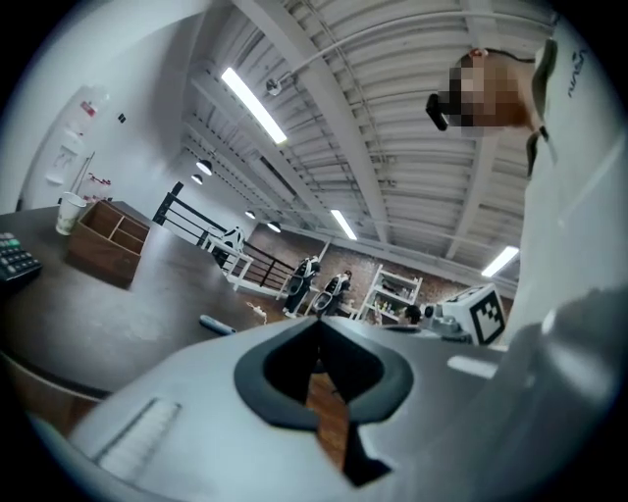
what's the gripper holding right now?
nothing that I can see
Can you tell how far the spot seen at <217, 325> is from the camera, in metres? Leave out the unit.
0.33
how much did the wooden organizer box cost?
Can't tell the price of the box from a photo.
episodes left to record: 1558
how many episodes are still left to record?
There are 1558 episodes left to record.
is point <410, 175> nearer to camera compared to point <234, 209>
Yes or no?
Yes
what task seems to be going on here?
Not clear from this one frame, but it may be someone working with a gripper beside a dark table.
